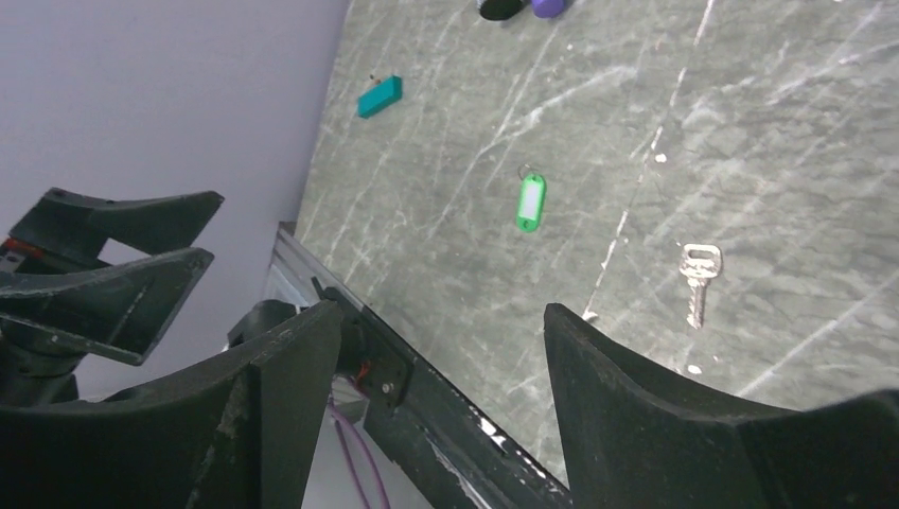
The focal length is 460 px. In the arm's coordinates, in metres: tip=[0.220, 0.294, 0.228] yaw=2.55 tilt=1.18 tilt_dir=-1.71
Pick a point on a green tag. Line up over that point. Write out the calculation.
Green tag: at (532, 196)
Spot straight below the gripper: (694, 308)
Error right in the picture ~ -0.123 m
Error up in the picture ~ 0.094 m
Picture right, in the arm's axes = (cos(yaw), sin(yaw)) = (cos(2.55), sin(2.55)) = (-0.830, 0.558)
Picture up, in the arm's axes = (-sin(yaw), cos(yaw)) = (-0.558, -0.830)
Move = error right * picture right + error up * picture up = -0.123 * (-0.830, 0.558) + 0.094 * (-0.558, -0.830) = (0.050, -0.147) m
Goal = tip + move = (0.220, 0.294) + (0.050, -0.147) = (0.270, 0.147) m
Length of the move = sqrt(0.050**2 + (-0.147)**2) = 0.155 m
Lined up to begin with (within 0.02 m)? 0.155 >= 0.02, so no
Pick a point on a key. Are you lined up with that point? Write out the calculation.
Key: at (701, 259)
Spot straight below the gripper: (694, 308)
Error right in the picture ~ 0.006 m
Error up in the picture ~ 0.032 m
Picture right, in the arm's axes = (cos(yaw), sin(yaw)) = (cos(2.55), sin(2.55)) = (-0.830, 0.558)
Picture up, in the arm's axes = (-sin(yaw), cos(yaw)) = (-0.558, -0.830)
Move = error right * picture right + error up * picture up = 0.006 * (-0.830, 0.558) + 0.032 * (-0.558, -0.830) = (-0.023, -0.023) m
Goal = tip + move = (0.220, 0.294) + (-0.023, -0.023) = (0.197, 0.271) m
Length of the move = sqrt((-0.023)**2 + (-0.023)**2) = 0.033 m
Lined up (within 0.02 m)? 0.033 >= 0.02, so no
